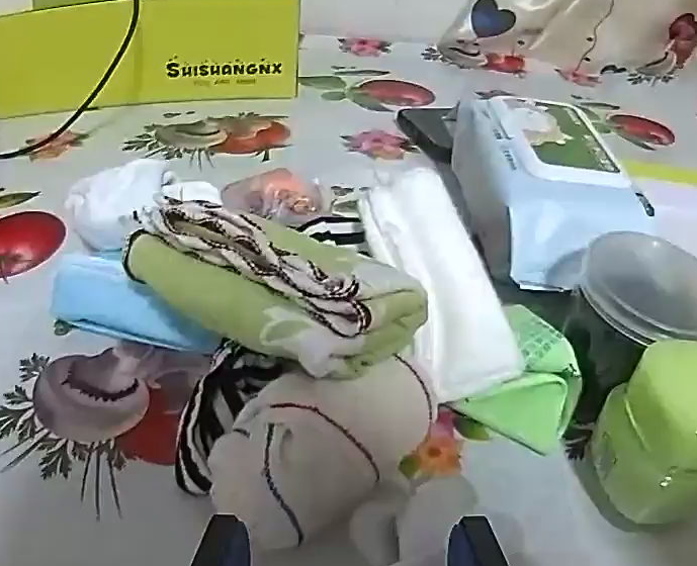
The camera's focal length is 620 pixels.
### Compare the point at (249,65) with the point at (343,289): which one is closer to the camera?
The point at (343,289).

### what is distance of the point at (261,22) to the camera
[centimeters] Roughly is fine.
Roughly 47 centimeters.

### how much further is the point at (435,76) than the point at (96,212) from the cam
[centimeters] Roughly is fine.
Roughly 32 centimeters.

